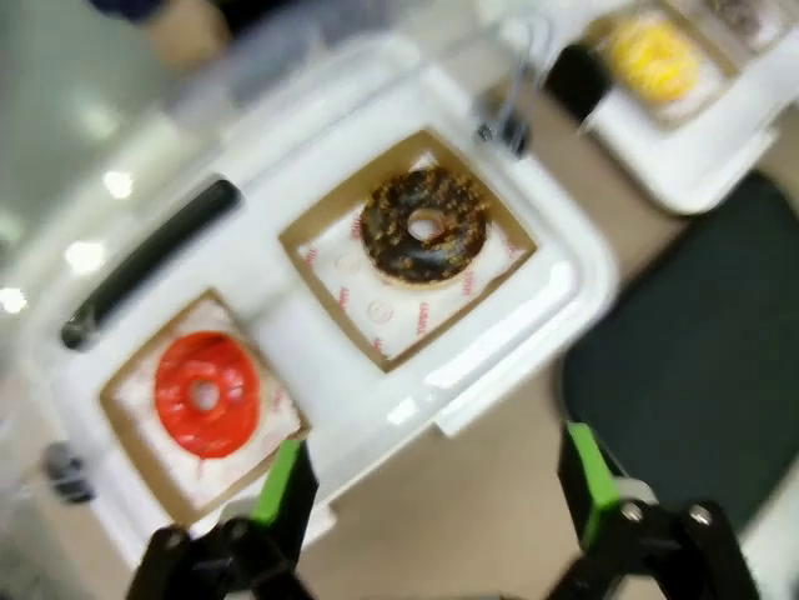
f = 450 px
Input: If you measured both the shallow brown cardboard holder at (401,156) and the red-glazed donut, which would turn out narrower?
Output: The red-glazed donut.
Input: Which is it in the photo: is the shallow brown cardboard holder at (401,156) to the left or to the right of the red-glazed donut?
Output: Right.
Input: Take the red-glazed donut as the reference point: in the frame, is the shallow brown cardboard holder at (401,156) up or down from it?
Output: Up.
